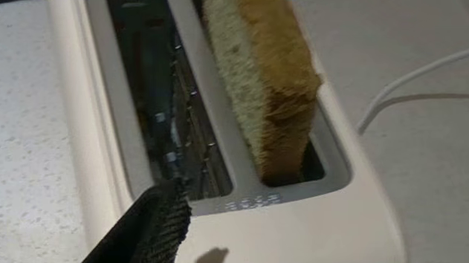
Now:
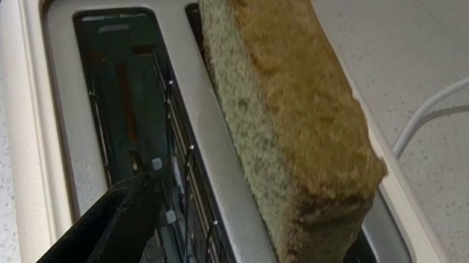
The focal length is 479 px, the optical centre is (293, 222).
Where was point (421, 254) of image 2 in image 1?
[356, 167]
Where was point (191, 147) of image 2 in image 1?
[193, 93]
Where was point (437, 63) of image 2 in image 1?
[398, 57]
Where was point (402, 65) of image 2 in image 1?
[368, 57]
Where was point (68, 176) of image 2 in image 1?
[110, 101]
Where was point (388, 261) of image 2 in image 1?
[332, 170]
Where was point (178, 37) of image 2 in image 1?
[184, 12]
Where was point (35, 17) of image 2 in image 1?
out of view
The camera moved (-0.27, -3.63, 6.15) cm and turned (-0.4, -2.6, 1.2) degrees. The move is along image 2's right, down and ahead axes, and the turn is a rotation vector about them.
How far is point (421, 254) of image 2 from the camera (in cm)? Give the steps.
Same point in image 1: (356, 167)
Lens distortion: small
With the camera's turn undone = (356, 167) rotated by (0.4, 2.6, -1.2) degrees = (377, 162)
Shift in y = 162 - 254 = -92 px
Pixels from centre = 162 - 222 = -60 px
Depth = (focal length · move down - pixels from centre · move ahead) / shift = (479 · (-3.63) - (-60) · 6.15) / (-92) = (-1738.77 - (-369)) / (-92) = -1369.77 / (-92) = 14.9 cm
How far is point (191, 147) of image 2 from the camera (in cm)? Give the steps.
Same point in image 1: (193, 93)
Lens distortion: small
With the camera's turn undone = (193, 93) rotated by (0.4, 2.6, -1.2) degrees = (213, 92)
Shift in y = 92 - 147 = -55 px
Pixels from centre = 92 - 222 = -130 px
Depth = (focal length · move down - pixels from centre · move ahead) / shift = (479 · (-3.63) - (-130) · 6.15) / (-55) = (-1738.77 - (-799.5)) / (-55) = -939.27 / (-55) = 17.1 cm
